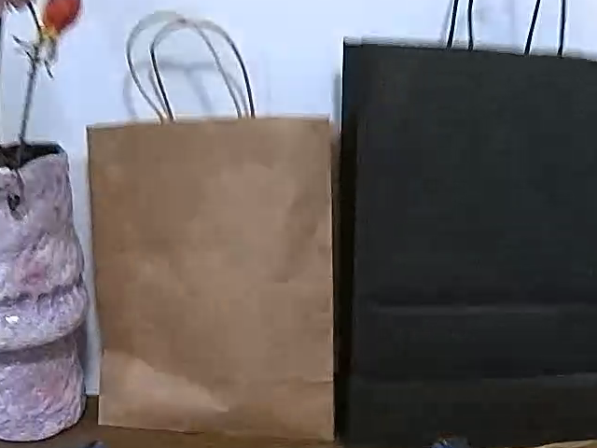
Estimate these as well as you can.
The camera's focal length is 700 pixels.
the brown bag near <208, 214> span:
35 centimetres
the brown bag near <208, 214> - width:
20 centimetres
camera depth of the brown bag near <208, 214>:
56 centimetres
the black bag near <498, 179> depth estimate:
50 centimetres
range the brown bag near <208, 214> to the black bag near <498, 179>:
23 centimetres
